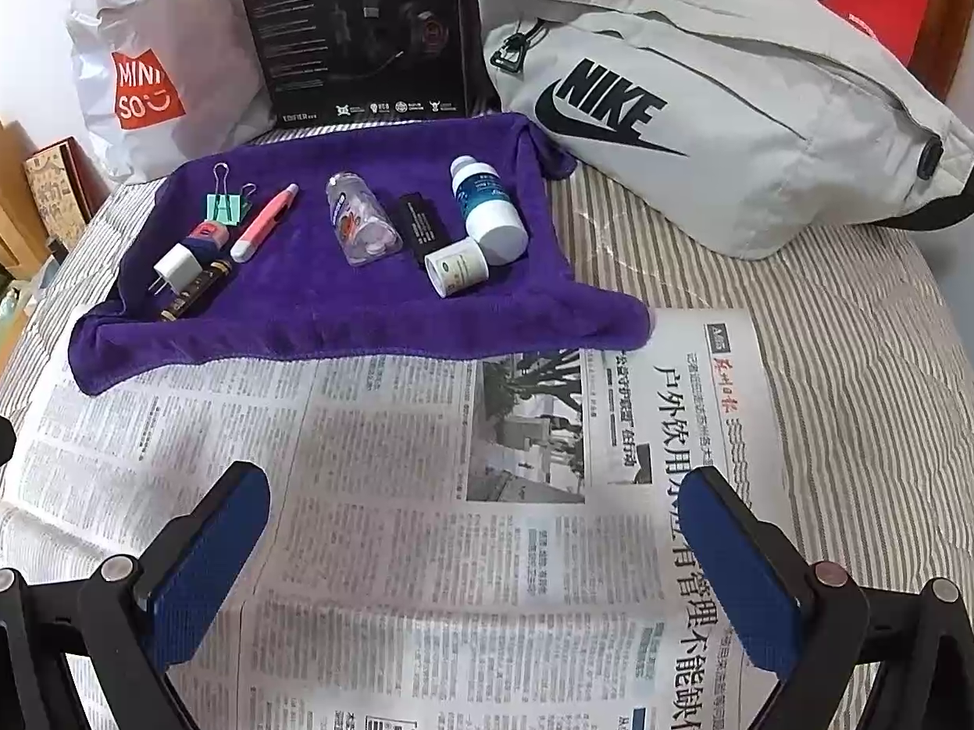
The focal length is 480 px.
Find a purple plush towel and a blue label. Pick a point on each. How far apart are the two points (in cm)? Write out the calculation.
Purple plush towel: at (553, 315), depth ~ 26.9 cm
Blue label: at (484, 187), depth ~ 31.9 cm
Gap across the image ~ 9.6 cm
Depth gap = 31.9 - 26.9 = 5.0 cm
Total distance = sqrt(gap across the image**2 + depth gap**2) = sqrt(9.6**2 + 5.0**2) = 10.8 cm
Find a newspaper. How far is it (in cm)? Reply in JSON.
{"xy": [471, 610], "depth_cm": 19.3}
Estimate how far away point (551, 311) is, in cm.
26.7
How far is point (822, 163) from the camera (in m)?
0.226
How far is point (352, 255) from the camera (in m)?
0.319
